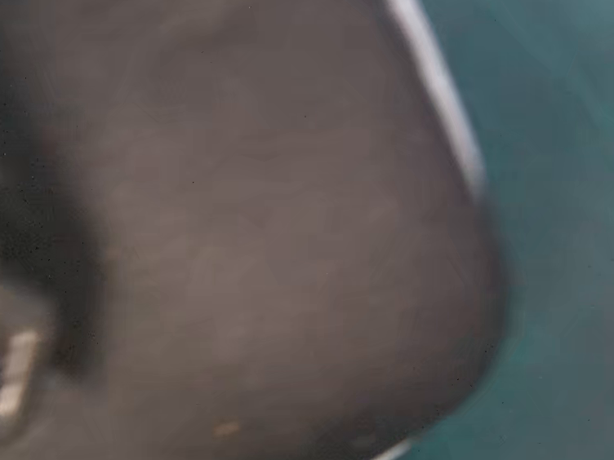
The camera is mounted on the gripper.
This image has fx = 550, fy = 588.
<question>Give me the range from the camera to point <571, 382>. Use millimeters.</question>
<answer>97 mm</answer>
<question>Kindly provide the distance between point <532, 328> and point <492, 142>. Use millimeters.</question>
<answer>28 mm</answer>
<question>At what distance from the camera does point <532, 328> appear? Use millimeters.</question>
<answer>97 mm</answer>
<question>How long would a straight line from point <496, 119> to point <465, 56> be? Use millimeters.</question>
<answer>10 mm</answer>
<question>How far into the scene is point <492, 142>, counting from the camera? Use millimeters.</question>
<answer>97 mm</answer>
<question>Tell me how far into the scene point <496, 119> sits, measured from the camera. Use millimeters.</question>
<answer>97 mm</answer>
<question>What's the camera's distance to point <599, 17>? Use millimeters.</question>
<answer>96 mm</answer>
